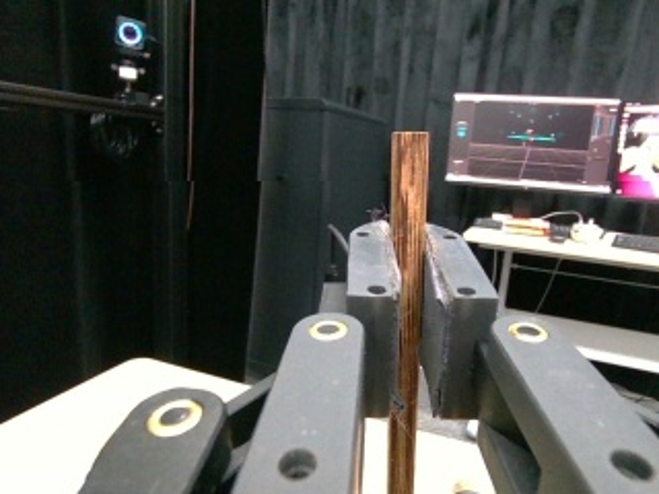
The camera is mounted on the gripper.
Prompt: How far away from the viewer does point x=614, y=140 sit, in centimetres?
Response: Approx. 151.7 cm.

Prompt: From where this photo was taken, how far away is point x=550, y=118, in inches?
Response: Approx. 62.5 in.

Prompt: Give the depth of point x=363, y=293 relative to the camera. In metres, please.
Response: Approx. 0.078 m.

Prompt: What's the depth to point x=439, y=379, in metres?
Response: Approx. 0.081 m.

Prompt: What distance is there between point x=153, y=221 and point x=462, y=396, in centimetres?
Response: Approx. 156.7 cm.

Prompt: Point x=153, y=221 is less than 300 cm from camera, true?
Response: Yes.

